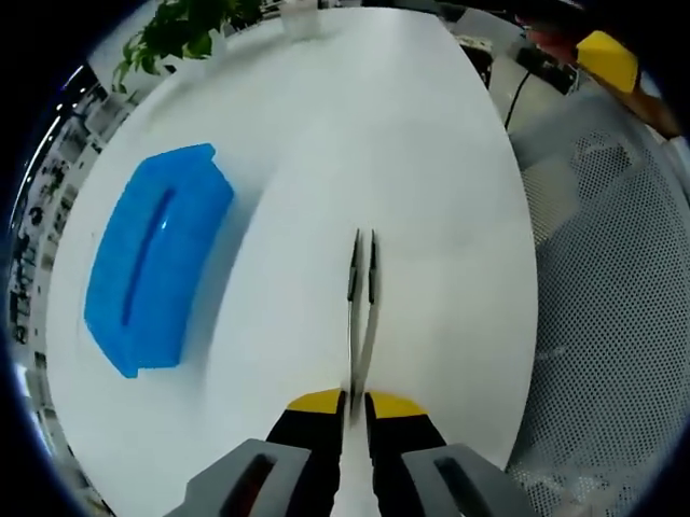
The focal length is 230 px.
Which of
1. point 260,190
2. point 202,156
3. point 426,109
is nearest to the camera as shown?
point 202,156

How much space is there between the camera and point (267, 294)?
0.456 ft

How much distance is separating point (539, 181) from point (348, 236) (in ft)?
0.654

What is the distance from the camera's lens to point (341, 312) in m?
0.135

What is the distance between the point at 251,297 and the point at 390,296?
9.0 cm

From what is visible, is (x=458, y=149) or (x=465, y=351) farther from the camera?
(x=458, y=149)

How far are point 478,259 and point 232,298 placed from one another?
17.1 centimetres

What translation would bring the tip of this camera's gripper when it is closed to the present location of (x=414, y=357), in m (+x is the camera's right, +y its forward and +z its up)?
(0.030, 0.012, 0.013)

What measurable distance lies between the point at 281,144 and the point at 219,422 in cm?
23.3

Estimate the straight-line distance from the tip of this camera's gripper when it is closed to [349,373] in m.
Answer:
0.014

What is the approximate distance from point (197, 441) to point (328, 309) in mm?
153

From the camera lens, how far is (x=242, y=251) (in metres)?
0.147

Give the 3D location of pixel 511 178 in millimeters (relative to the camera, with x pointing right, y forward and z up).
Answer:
(141, 160, 95)

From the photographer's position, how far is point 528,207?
15.3cm

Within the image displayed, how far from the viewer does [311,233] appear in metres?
0.149

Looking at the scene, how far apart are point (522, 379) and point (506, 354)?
2.6cm

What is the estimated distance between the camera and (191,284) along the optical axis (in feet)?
0.438

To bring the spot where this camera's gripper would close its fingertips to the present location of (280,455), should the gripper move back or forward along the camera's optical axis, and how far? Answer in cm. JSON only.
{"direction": "back", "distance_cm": 6.5}

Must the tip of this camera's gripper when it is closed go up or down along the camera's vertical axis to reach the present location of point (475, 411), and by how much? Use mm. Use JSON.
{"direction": "down", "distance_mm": 26}

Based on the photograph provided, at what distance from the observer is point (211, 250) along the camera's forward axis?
0.486 feet

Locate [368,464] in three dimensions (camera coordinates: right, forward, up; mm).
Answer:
(6, 110, -116)

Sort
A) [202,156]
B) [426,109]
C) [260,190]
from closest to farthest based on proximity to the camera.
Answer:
1. [202,156]
2. [260,190]
3. [426,109]

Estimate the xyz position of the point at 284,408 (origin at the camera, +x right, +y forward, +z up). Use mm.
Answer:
(-46, 121, -79)

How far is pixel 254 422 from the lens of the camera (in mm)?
117

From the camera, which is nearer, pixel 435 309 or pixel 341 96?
pixel 435 309

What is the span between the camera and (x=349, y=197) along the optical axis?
0.508ft

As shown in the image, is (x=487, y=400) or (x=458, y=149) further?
(x=458, y=149)
